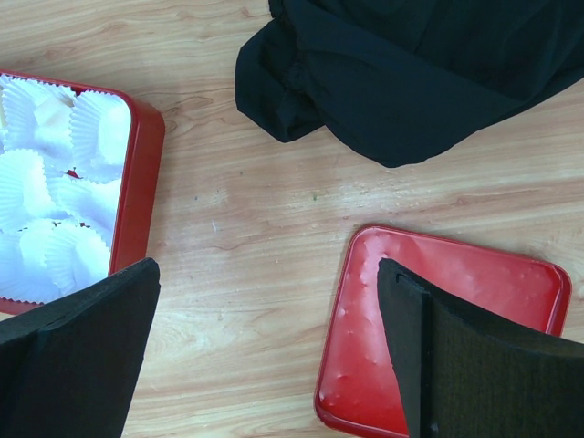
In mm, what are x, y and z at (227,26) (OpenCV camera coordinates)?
(-54, -162, 326)

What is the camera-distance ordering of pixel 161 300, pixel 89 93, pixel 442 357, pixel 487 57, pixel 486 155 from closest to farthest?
pixel 442 357, pixel 487 57, pixel 89 93, pixel 486 155, pixel 161 300

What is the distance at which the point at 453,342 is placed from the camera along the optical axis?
3.29 inches

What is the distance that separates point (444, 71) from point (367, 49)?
55 millimetres

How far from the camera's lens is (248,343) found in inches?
13.97

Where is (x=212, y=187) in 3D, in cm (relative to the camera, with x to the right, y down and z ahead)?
(-7.0, -2.8, 34.1)

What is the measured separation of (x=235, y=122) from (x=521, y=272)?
275 mm

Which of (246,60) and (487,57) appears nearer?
(487,57)

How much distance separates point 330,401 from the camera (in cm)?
35.6

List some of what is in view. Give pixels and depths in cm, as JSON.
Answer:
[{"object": "red box", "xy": [141, 174], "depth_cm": 30.8}]

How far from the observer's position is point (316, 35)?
24.5 centimetres

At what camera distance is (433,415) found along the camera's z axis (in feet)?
0.310

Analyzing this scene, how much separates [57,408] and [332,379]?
0.998ft

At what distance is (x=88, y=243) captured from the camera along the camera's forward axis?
1.076 ft

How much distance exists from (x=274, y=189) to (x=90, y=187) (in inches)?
6.13

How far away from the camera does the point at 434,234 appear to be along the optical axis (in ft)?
1.109

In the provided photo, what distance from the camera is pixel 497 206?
0.334 metres

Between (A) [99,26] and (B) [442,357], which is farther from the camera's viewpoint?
(A) [99,26]
